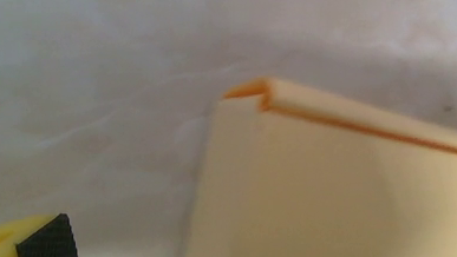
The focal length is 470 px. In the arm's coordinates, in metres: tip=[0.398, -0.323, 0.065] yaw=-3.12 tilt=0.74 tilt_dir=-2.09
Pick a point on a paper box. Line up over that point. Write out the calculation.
Paper box: pixel (370, 245)
Going straight down, the gripper lands at: (275, 238)
Error right in the picture ≈ 0.024 m
Error up in the picture ≈ -0.004 m
Picture right, in the arm's axes = (cos(yaw), sin(yaw)) = (cos(-3.12), sin(-3.12)) = (-1.000, -0.022)
Picture up, in the arm's axes = (-sin(yaw), cos(yaw)) = (0.022, -1.000)
Move = error right * picture right + error up * picture up = 0.024 * (-1.000, -0.022) + (-0.004) * (0.022, -1.000) = (-0.024, 0.003) m
New position = tip + move = (0.398, -0.323) + (-0.024, 0.003) = (0.374, -0.320) m
Length of the move = sqrt((-0.024)^2 + 0.003^2) = 0.024 m
Already lined up (within 0.02 m)? 0.024 >= 0.02, so no
